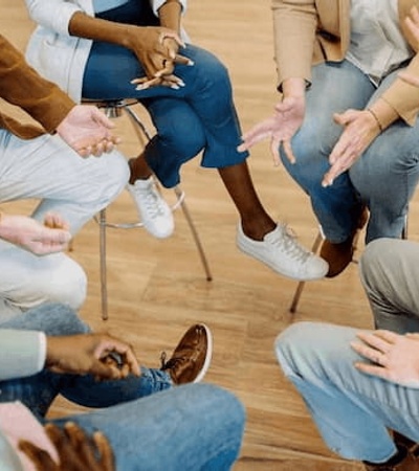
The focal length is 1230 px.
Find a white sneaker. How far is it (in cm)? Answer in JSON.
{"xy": [284, 254], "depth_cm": 320.3}
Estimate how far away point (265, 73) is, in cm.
433.5
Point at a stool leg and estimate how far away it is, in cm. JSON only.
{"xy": [103, 265], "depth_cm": 329.1}
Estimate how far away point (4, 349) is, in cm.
240.7
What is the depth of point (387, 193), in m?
2.863
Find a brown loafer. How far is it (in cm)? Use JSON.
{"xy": [342, 249], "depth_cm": 321.7}
